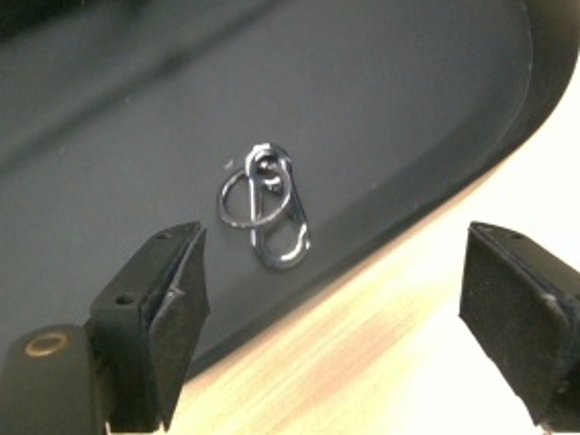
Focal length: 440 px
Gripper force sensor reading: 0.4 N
distance from camera to the surface at column 442, row 72? Use centimeters. Just the number. Answer: 19.5
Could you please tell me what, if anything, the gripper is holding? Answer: The gripper isn't holding anything.
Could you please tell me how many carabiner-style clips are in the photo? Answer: Just one
Give the depth of the black oval tray @ column 542, row 72 relative to the camera. Use centimeters. Just the number. Answer: 19.3
Based on this photo, what's the distance between the surface at column 217, row 323 and the surface at column 276, row 88? Use centimeters. Just the number. Answer: 9.8
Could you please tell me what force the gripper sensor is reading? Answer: The gripper force sensor reads 0.4 N.
If you measured straight from the surface at column 387, row 270 to the black oval tray @ column 542, row 72 with a ruler, what would you get? Use centimeters. Just the number. Answer: 11.1
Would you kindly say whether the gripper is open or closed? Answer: It is open
